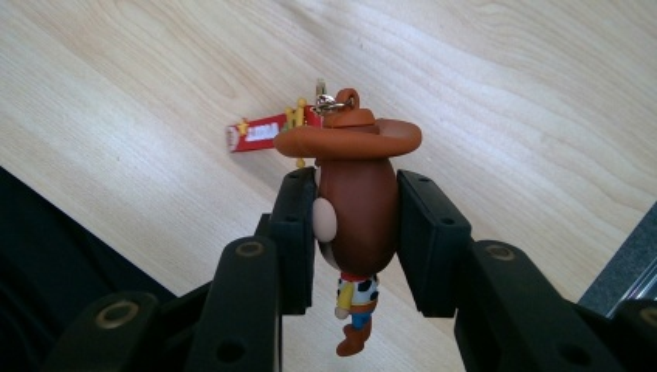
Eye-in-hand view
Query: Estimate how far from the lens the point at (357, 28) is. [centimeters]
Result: 22.9cm
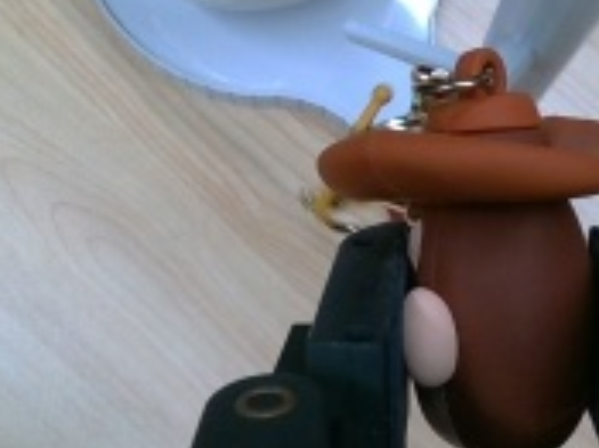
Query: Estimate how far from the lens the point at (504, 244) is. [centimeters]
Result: 9.0cm
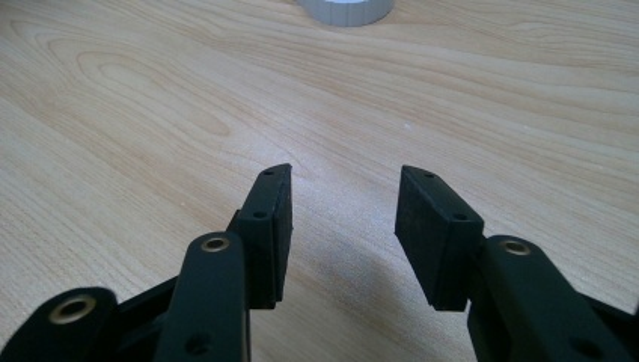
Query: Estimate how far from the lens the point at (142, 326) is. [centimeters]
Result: 6.2cm
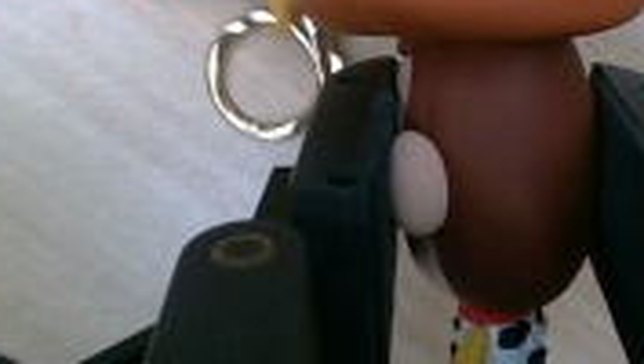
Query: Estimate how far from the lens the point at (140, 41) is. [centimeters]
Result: 15.3cm
